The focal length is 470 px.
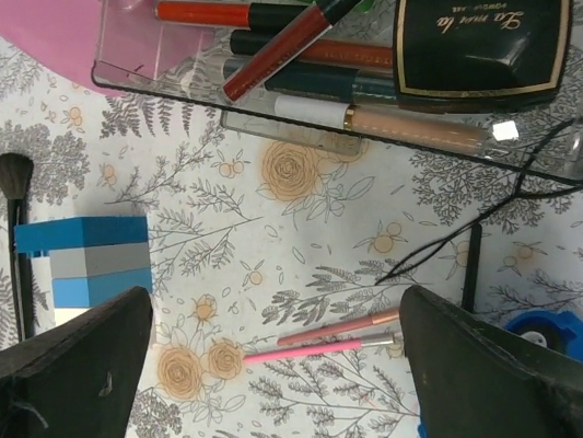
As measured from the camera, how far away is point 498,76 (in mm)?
190

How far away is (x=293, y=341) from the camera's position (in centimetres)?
30.6

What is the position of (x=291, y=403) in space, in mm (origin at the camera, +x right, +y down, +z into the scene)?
(0, 123, 310)

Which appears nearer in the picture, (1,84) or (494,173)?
(494,173)

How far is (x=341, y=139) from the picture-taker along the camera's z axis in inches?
11.68

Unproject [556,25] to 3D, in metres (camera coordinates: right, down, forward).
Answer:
(0.101, -0.073, 0.185)

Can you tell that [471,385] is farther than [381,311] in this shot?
No

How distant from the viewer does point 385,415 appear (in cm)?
28.7

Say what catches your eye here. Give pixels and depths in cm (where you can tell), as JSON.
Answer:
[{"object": "loose black wire", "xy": [516, 194]}, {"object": "black square compact", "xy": [482, 36], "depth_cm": 19.2}, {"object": "blue toy car", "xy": [564, 337], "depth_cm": 21.0}, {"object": "clear plastic tray", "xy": [138, 80]}]

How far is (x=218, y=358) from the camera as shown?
331 millimetres

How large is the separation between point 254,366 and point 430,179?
0.554 feet

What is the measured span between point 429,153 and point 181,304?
20.1 centimetres

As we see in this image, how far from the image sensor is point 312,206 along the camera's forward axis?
304 mm

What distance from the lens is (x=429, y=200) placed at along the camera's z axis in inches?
10.90

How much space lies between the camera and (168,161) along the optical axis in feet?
1.135

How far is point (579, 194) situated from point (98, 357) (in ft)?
0.804

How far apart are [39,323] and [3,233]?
0.291 ft

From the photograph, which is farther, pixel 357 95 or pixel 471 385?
pixel 357 95
